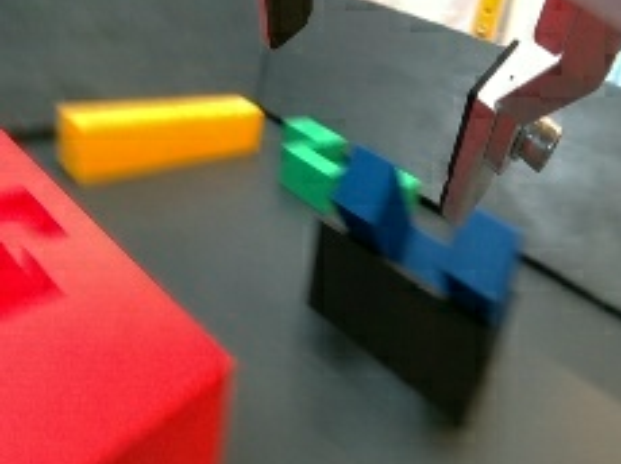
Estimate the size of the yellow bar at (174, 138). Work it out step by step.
Actual size ≈ 19.9 cm
Edge pixels: (57, 144), (259, 134)
Apparent size = √((259 − 57)² + (144 − 134)²) = 202 px
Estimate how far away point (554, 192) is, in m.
0.448
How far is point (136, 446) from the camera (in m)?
0.125
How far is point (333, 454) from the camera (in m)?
0.204
